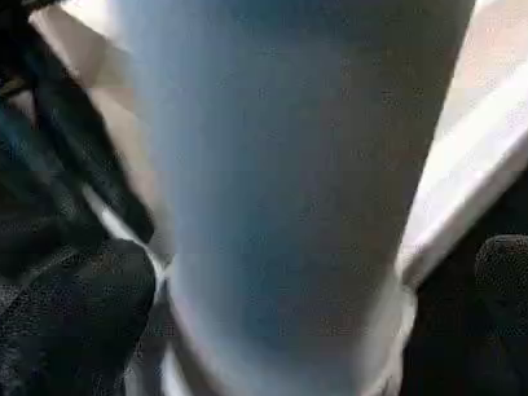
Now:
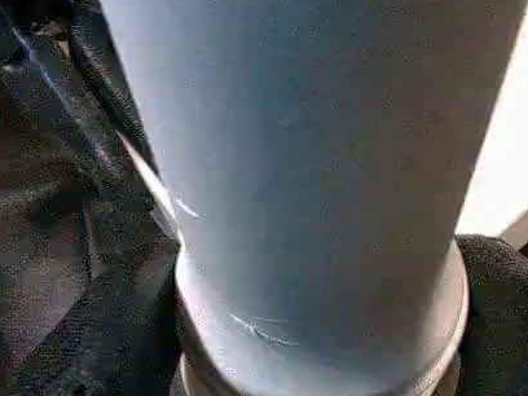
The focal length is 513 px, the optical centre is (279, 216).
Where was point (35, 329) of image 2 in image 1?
out of view
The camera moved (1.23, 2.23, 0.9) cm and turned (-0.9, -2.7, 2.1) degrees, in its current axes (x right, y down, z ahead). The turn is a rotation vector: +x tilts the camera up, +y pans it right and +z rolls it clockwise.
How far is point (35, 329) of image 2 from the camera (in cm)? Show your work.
In image 1: out of view, so can't triangulate
Depth by eye ≈ 14.1 cm
